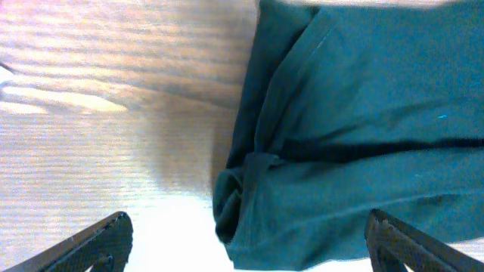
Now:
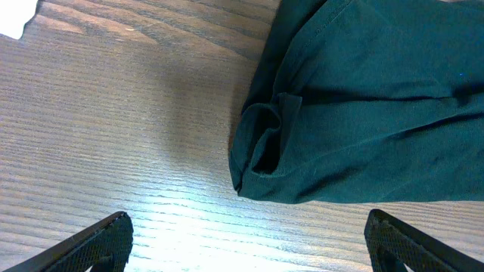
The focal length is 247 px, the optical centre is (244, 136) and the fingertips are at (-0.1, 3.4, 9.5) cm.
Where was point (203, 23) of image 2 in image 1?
[174, 78]
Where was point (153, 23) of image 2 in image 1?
[120, 88]
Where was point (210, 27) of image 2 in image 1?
[182, 82]
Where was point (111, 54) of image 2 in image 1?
[79, 130]
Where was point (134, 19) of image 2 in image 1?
[100, 87]
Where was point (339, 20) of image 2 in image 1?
[322, 48]
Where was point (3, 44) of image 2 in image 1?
out of view
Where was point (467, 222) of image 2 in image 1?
out of view
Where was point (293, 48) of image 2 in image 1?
[272, 91]
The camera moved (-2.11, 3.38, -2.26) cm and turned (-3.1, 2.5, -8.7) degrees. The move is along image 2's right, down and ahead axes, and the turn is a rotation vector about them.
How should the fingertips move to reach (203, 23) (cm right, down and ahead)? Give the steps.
In image 1: (174, 78)
Lens distortion: small
Corrected for the turn = (174, 78) rotated by (3.1, -2.5, 8.7) degrees = (172, 52)
Shift in x = 172 − 203 = -31 px
Pixels from centre = 172 − 244 = -72 px
Depth = (focal length × move right − pixels from centre × move ahead) / shift = (247 × (-2.11) − (-72) × (-2.26)) / (-31) = (-521.17 − 162.72) / (-31) = -683.89 / (-31) = 22.1 cm
Right of the camera ≈ -3.6 cm
Down from the camera ≈ -10.3 cm
From the fingertips = (right, down, depth) − fingertips = (-3.6, -10.3, 22.1) − (-0.1, 3.4, 9.5) = (-3.5, -13.7, 12.6) cm
Would closing now pinch that exact spot? no
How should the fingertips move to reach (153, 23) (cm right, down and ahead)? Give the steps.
In image 1: (120, 88)
Lens distortion: small
Corrected for the turn = (120, 88) rotated by (3.1, -2.5, 8.7) degrees = (114, 53)
Shift in x = 114 − 153 = -39 px
Pixels from centre = 114 − 244 = -130 px
Depth = (focal length × move right − pixels from centre × move ahead) / shift = (247 × (-2.11) − (-130) × (-2.26)) / (-39) = (-521.17 − 293.8) / (-39) = -814.97 / (-39) = 20.9 cm
Right of the camera = (x − centre x) × depth / focal length = (153 − 244) × 20.9 / 247 = -7.7 cm
Down from the camera = (y − centre y) × depth / focal length = (23 − 136) × 20.9 / 247 = -9.6 cm
From the fingertips = (right, down, depth) − fingertips = (-7.7, -9.6, 20.9) − (-0.1, 3.4, 9.5) = (-7.6, -13.0, 11.4) cm
Would closing now pinch that exact spot? no
